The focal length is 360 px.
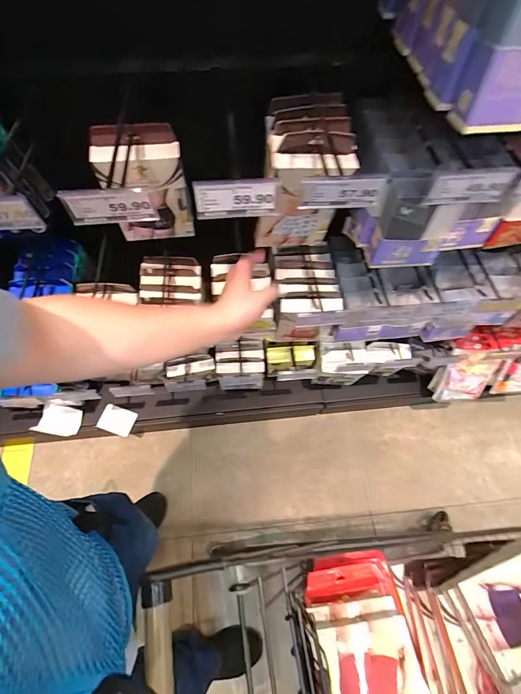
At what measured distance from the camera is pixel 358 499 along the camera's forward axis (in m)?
1.165

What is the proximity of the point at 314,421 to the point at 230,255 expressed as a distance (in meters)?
0.711

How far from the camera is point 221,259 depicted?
2.589ft

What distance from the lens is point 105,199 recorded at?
400mm

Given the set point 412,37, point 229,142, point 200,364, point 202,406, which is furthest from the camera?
point 202,406

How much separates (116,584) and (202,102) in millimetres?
737

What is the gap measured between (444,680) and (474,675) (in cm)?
7.1

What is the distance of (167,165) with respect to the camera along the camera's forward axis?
0.540 m

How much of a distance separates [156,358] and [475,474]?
121.8cm

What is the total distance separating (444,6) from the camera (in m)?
0.386

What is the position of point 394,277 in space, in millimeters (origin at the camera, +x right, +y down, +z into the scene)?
(330, -172, 880)

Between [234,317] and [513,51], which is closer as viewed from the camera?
[513,51]

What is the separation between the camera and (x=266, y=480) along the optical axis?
1.186 meters

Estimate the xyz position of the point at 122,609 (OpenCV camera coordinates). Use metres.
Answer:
(-0.139, 0.265, 0.360)

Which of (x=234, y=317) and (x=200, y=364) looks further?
(x=200, y=364)

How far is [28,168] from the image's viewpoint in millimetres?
625

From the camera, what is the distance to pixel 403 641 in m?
0.472

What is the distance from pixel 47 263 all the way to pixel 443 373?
3.532ft

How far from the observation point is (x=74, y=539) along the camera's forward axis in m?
0.359

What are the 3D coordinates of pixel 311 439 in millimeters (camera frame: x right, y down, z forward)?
(175, 322, 1232)

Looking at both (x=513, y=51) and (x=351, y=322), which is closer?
(x=513, y=51)

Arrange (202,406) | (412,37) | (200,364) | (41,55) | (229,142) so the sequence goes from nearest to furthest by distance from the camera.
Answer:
(412,37) → (41,55) → (229,142) → (200,364) → (202,406)

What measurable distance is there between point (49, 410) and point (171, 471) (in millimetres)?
431
